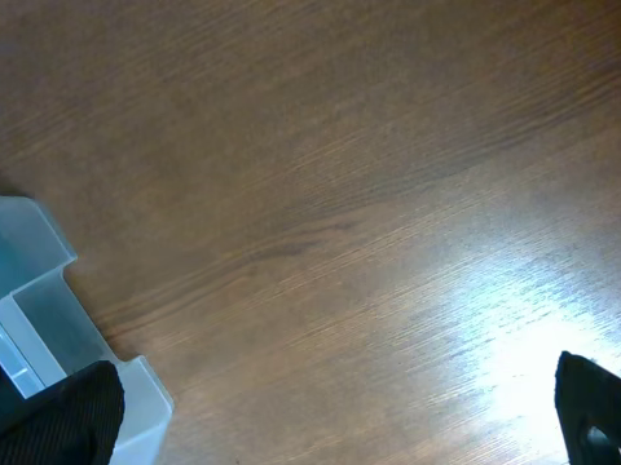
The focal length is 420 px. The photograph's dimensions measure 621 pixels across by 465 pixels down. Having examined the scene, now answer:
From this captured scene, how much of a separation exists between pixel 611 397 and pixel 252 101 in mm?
328

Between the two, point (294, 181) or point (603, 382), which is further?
point (294, 181)

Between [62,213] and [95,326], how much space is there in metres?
0.10

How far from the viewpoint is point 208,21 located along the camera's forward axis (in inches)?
13.48

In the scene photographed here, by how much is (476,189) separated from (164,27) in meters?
0.29

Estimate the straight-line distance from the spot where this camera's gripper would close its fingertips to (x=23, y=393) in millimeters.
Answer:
237

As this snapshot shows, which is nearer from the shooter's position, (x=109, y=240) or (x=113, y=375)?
(x=113, y=375)

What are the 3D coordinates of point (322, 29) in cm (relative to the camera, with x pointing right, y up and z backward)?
(1.0, 16.7, -34.3)

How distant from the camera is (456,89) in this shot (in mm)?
349

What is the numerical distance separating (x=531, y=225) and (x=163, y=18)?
35.8 centimetres

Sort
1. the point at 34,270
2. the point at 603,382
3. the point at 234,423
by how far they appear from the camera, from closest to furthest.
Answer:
the point at 603,382, the point at 34,270, the point at 234,423

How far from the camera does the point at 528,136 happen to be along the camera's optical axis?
354 mm

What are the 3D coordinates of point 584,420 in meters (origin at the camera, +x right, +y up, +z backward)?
(0.054, -0.037, -0.081)

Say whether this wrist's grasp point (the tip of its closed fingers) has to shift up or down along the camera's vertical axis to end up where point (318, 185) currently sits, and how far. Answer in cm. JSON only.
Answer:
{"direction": "up", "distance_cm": 7.5}

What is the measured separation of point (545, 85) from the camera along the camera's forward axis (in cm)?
34.8

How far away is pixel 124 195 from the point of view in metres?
0.36

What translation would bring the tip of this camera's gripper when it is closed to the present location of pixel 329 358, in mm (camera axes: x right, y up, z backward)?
(15, -82, -291)

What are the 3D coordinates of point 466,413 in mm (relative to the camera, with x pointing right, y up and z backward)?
(148, -173, -394)

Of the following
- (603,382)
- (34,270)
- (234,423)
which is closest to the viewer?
(603,382)

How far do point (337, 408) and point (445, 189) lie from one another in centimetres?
22.6

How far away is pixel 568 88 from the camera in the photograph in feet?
1.14

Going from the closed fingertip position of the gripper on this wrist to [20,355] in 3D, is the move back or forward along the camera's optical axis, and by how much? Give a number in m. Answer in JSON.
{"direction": "forward", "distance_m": 0.152}

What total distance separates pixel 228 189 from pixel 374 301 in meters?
0.16

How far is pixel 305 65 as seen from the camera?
34.7cm

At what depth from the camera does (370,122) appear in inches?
13.92

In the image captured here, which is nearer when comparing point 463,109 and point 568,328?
point 463,109

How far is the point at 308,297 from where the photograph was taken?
37.7 centimetres
